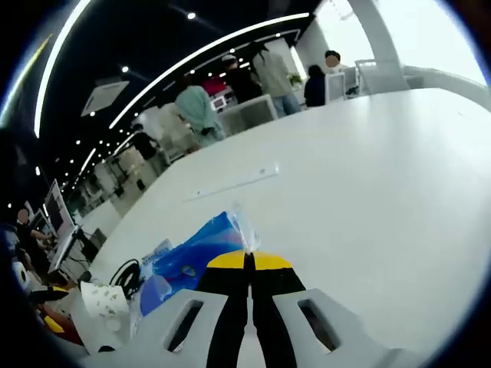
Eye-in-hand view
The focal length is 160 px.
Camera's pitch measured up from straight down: 63 deg
